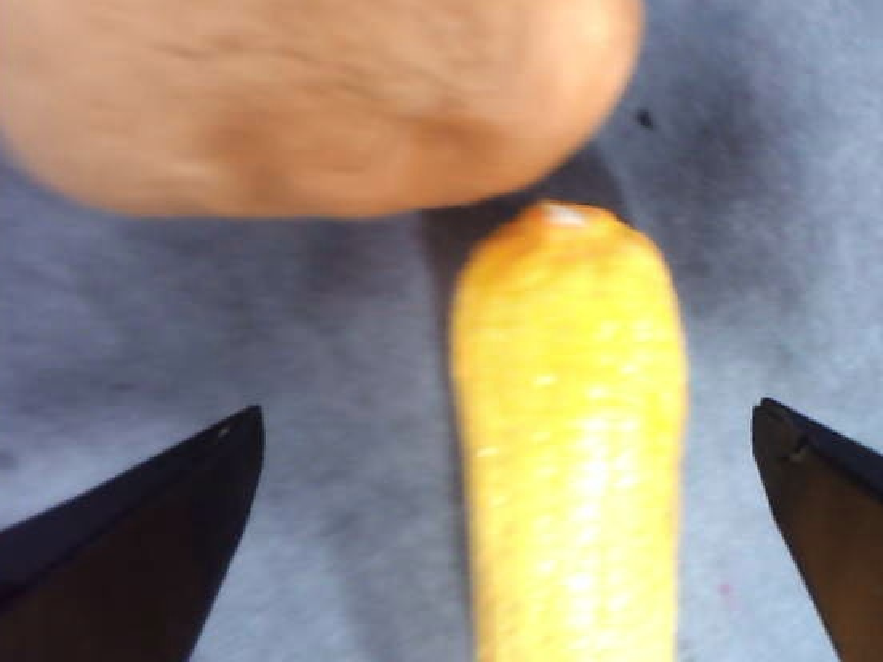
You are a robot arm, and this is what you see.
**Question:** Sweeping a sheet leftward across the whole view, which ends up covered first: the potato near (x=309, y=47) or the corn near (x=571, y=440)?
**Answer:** the corn

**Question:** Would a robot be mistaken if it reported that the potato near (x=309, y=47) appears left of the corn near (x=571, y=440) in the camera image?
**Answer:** no

